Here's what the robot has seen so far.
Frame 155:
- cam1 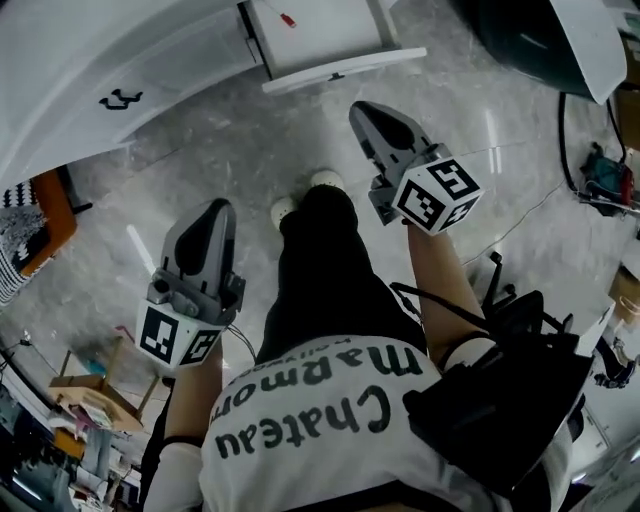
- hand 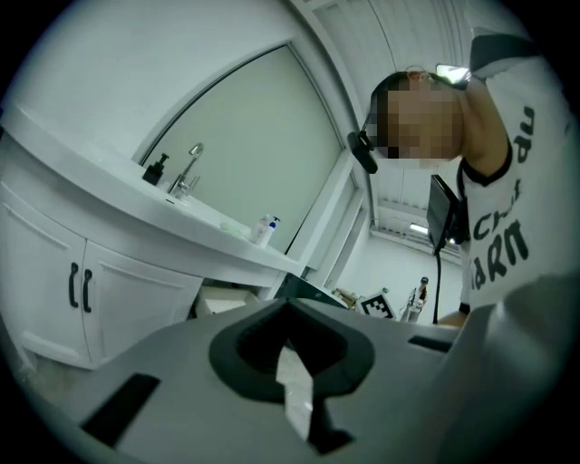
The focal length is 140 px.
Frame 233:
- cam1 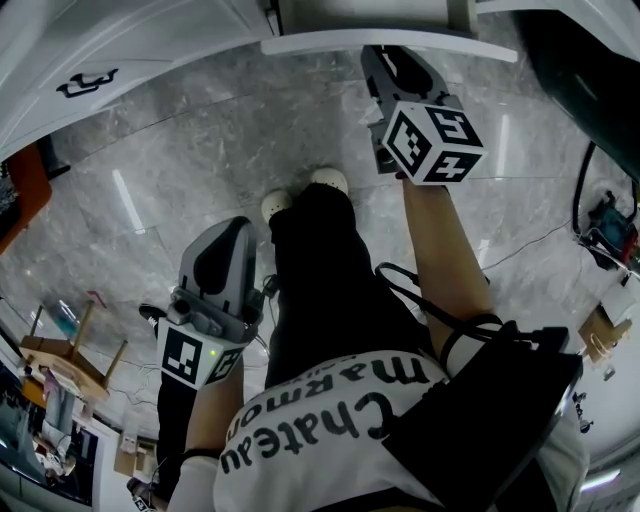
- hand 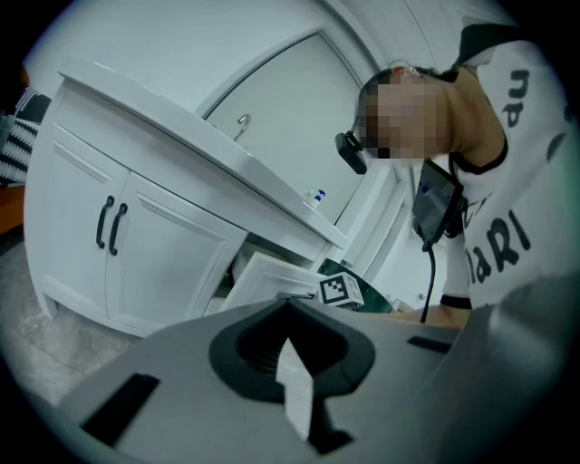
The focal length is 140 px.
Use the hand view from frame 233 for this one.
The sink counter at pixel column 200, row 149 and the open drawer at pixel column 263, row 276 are 0.29 meters apart.
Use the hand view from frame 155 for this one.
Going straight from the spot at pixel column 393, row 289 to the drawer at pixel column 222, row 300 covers 4.33 meters.
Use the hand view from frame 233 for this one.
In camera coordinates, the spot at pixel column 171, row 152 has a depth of 0.19 meters.
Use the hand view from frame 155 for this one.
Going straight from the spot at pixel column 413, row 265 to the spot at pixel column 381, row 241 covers 1.18 meters.
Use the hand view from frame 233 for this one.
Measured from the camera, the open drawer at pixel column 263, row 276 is 0.31 meters away.
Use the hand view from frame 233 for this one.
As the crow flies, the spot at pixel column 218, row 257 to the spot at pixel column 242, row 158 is 0.24 meters.
